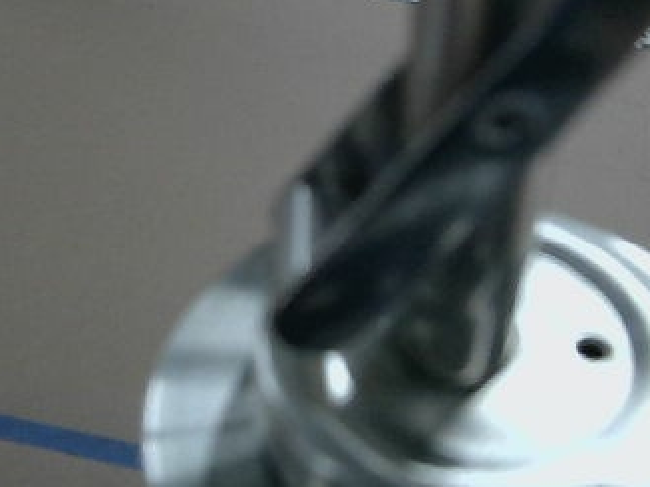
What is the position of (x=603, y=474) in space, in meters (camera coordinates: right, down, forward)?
(0.039, 0.032, 0.129)

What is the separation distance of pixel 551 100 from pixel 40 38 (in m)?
0.466

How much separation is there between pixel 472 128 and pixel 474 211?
12mm

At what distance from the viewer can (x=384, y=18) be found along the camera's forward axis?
0.601m

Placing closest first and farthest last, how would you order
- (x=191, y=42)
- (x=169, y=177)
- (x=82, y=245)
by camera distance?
(x=82, y=245)
(x=169, y=177)
(x=191, y=42)

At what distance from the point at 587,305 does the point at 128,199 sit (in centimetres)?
30.8

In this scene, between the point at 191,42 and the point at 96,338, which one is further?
the point at 191,42

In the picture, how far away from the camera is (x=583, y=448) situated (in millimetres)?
132

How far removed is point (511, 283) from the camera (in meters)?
0.130

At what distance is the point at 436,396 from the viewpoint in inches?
5.46

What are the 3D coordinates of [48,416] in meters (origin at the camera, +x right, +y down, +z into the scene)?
(-0.099, 0.062, 0.328)

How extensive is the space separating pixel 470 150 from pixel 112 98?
402 mm

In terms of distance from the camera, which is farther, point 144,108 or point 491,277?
point 144,108

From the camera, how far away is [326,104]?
51.2cm

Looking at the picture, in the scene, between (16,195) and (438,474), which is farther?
(16,195)

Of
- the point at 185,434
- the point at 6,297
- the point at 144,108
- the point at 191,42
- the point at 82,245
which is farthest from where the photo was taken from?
the point at 191,42

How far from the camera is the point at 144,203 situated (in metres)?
0.426

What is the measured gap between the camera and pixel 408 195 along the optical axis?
117 millimetres

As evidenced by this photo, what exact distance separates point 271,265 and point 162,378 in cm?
2.8

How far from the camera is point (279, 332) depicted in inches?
5.35

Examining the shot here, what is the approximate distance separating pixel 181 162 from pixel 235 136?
0.037 metres

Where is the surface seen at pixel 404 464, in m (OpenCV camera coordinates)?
(0.011, 0.032, 0.132)

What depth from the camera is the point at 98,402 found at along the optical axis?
0.336 m
